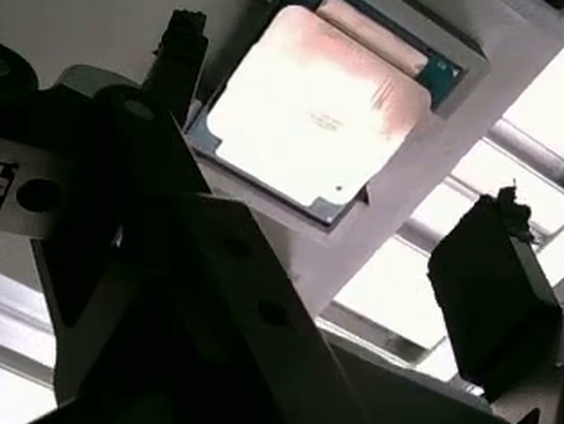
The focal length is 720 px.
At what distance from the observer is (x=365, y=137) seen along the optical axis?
17.2 cm

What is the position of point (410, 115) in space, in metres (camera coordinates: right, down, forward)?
(0.031, -0.023, 0.169)

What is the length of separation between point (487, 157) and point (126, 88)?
11.9cm

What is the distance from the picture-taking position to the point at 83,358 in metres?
0.100

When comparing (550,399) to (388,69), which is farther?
(388,69)

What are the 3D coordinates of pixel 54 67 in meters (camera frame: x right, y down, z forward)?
(-0.057, -0.037, 0.179)

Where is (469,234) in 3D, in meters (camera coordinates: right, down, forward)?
(0.038, 0.004, 0.144)

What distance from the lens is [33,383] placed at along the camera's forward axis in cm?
25.3

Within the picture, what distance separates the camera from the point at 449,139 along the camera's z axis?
18.8 centimetres

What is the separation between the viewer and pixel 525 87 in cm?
17.9

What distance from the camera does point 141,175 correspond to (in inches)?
3.83

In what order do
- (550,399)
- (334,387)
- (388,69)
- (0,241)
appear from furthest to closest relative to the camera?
1. (0,241)
2. (388,69)
3. (550,399)
4. (334,387)

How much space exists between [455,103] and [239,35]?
5.5cm

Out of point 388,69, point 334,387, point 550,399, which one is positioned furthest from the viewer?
point 388,69

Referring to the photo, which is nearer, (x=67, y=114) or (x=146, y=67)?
(x=67, y=114)

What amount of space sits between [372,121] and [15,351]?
154 millimetres

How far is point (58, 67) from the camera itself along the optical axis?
17.9cm

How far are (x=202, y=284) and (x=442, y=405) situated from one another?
0.033 metres

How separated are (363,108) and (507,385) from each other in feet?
0.248

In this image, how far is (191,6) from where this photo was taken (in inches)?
6.67

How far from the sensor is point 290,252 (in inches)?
8.27

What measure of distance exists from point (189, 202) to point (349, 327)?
15.5 centimetres

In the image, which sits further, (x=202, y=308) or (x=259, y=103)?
(x=259, y=103)
